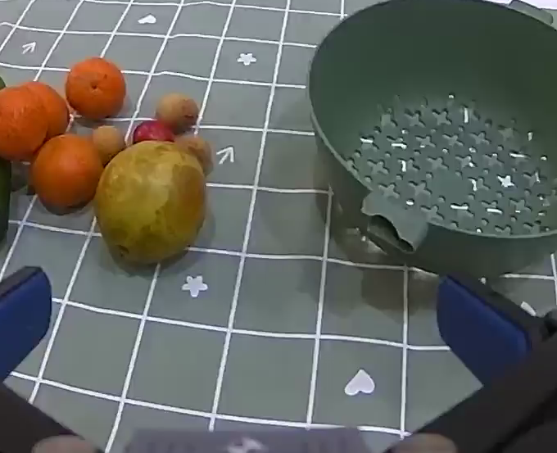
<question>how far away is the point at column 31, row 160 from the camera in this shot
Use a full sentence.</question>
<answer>The camera sees the point at column 31, row 160 at a depth of 362 mm.</answer>
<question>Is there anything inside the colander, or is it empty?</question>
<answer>It's empty.</answer>
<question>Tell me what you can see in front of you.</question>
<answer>I see a group of fruit on the left, including orange ones and a large yellow-brown one, with a green colander on the right, all on a grey cloth with white grid lines.</answer>
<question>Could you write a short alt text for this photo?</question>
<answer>Assorted fruit and a green colander sit on a grey checked tablecloth in front of a gripper.</answer>
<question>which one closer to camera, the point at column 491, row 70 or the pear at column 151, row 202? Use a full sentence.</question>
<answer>Comparing how far the point at column 491, row 70 and the pear at column 151, row 202 are from the camera, the nearer is the pear at column 151, row 202.</answer>
